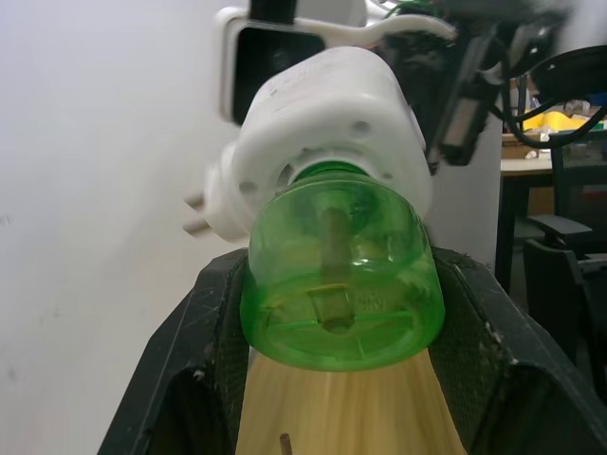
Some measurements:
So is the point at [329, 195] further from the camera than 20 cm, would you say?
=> Nope.
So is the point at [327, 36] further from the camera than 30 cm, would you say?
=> Nope.
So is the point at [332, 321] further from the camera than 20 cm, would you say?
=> Nope.
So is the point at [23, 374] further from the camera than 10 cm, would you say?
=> Yep.
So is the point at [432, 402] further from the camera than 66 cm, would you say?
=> Nope.
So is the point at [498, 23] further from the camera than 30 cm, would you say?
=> Nope.
